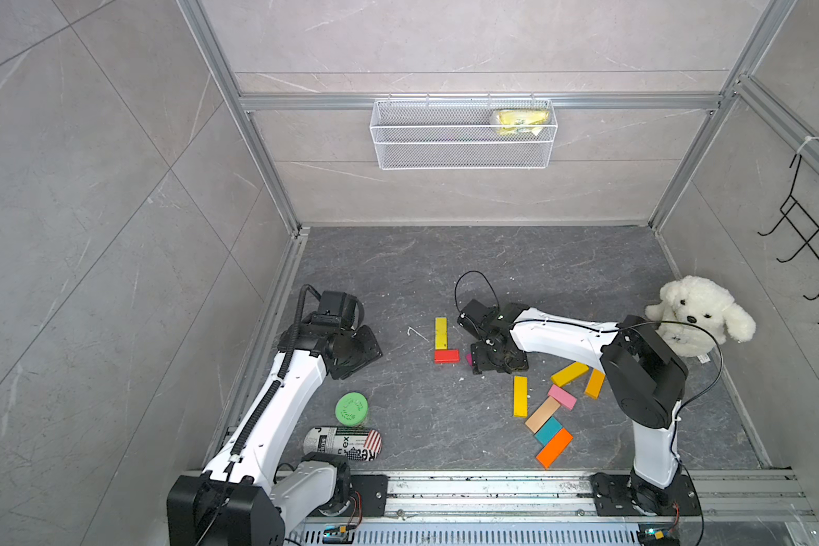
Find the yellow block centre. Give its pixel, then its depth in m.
(521, 384), 0.889 m
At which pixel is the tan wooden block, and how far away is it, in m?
(550, 405), 0.861 m
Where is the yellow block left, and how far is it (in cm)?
(441, 323), 98.7 cm
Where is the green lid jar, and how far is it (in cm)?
(351, 407), 82.0 cm
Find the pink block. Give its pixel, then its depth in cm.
(561, 395), 87.5 cm
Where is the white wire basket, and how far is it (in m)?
(489, 136), 0.908 m
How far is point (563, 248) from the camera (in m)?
1.18
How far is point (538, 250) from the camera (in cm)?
117.0
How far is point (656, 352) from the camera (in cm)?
51.5
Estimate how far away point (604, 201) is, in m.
1.21
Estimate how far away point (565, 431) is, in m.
0.82
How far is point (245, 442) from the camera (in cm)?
43.3
